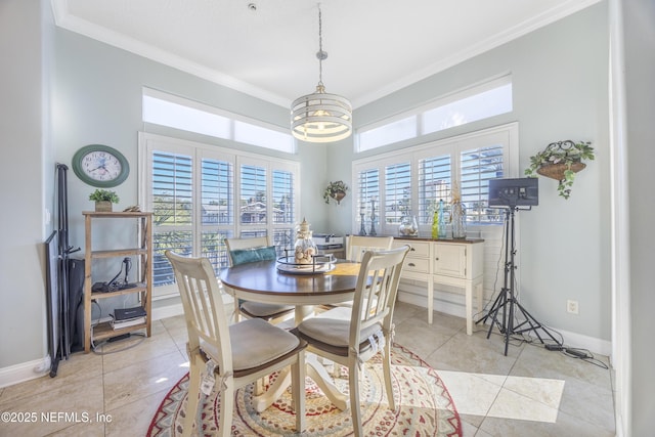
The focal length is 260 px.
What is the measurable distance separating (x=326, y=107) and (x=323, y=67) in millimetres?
1648

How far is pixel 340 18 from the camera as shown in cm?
246

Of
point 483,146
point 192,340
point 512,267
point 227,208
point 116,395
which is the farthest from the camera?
point 227,208

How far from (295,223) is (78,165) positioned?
2.60 m

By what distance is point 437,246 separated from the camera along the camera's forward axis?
283 cm

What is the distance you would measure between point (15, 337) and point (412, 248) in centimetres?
340

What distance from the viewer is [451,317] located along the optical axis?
2.99m

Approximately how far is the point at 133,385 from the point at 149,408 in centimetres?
35

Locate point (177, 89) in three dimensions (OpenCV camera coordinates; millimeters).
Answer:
(-1783, -1533, 3119)

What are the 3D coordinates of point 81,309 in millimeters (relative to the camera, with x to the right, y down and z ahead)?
(-2146, 794, 2287)

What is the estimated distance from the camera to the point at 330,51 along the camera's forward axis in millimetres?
2947

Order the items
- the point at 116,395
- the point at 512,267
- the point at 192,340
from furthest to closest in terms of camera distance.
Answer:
the point at 512,267 → the point at 116,395 → the point at 192,340

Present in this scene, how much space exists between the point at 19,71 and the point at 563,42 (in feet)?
14.2

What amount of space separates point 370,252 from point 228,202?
2.77 meters

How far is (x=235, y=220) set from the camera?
3.54 meters

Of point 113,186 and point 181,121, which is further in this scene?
point 181,121

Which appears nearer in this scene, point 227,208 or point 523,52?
point 523,52

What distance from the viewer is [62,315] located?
2.15 metres

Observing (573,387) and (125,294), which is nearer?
(573,387)

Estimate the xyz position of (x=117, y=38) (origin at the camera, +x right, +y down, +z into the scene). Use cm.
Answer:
(-216, -185, 270)

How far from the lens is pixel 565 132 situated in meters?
2.33

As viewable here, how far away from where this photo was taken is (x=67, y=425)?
145 centimetres

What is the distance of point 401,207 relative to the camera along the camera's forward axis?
3594 millimetres
